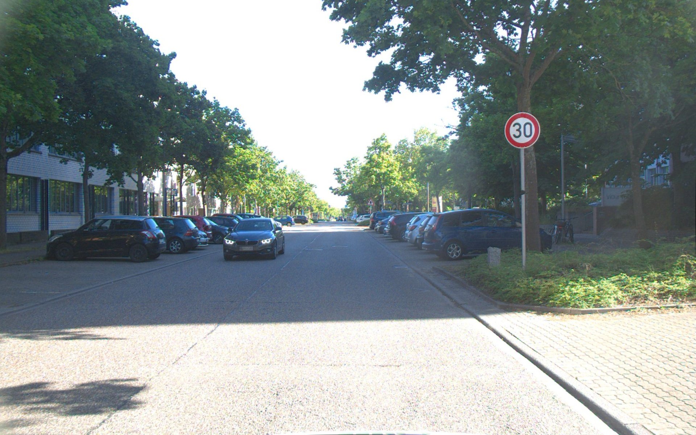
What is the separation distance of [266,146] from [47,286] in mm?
67078

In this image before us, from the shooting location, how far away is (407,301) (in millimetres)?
10504

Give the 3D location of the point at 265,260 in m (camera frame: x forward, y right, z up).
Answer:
(19.85, -2.99, -1.51)

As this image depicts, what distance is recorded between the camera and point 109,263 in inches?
738

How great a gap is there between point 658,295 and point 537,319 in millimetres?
2205

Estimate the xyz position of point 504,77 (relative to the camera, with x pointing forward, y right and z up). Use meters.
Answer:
(15.48, 3.98, 3.46)

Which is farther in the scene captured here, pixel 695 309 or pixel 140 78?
pixel 140 78

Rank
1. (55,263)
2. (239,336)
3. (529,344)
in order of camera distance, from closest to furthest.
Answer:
(529,344), (239,336), (55,263)

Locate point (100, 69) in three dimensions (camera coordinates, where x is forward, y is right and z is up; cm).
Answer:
(2437, -1054, 573)

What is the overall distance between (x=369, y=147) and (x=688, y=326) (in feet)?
179

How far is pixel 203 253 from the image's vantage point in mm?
23998

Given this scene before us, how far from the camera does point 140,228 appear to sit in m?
19.7

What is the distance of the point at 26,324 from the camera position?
27.5 ft

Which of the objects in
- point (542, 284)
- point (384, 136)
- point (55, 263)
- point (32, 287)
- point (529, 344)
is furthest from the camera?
point (384, 136)

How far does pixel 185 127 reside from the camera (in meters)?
39.0

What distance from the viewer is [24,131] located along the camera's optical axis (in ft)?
90.0

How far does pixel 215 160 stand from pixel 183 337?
134ft

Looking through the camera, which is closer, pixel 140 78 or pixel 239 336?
pixel 239 336

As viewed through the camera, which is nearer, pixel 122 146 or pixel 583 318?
pixel 583 318

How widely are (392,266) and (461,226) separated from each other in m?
2.78

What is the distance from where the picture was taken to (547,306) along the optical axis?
903 cm

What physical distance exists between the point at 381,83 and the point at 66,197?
29233 millimetres

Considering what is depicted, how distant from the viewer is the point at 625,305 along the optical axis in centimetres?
861
